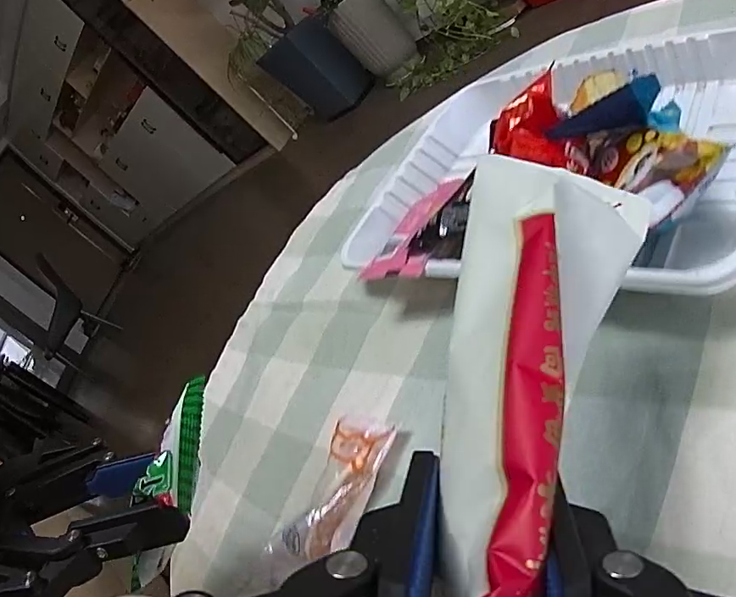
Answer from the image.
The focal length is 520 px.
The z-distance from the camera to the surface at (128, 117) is 3.7 meters.
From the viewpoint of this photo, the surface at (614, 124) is 0.2 meters away.
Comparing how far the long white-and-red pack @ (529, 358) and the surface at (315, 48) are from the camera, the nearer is the long white-and-red pack @ (529, 358).
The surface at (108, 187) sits 4.8 meters from the camera.
